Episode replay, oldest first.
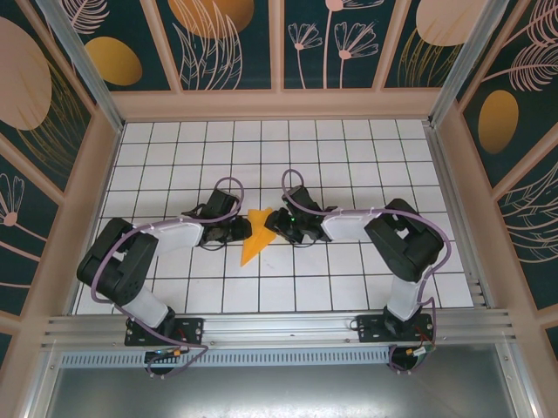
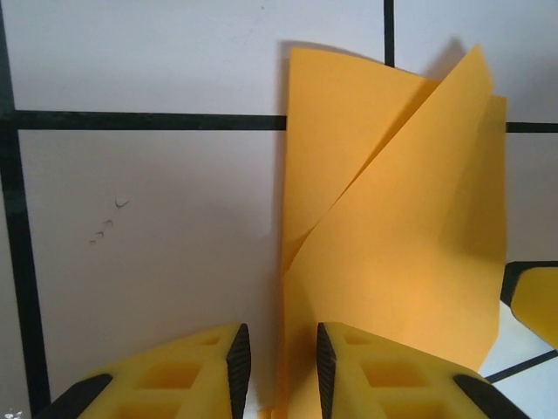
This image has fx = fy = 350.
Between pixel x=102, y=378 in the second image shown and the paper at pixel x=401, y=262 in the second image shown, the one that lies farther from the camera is the paper at pixel x=401, y=262 in the second image shown.
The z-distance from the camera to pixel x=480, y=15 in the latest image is 12 cm.
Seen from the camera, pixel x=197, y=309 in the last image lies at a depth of 9 cm.
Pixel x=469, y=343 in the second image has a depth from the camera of 13 cm.
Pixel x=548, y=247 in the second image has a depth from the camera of 15 cm.
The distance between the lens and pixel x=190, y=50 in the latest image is 8 cm.
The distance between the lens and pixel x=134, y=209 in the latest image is 8 cm.
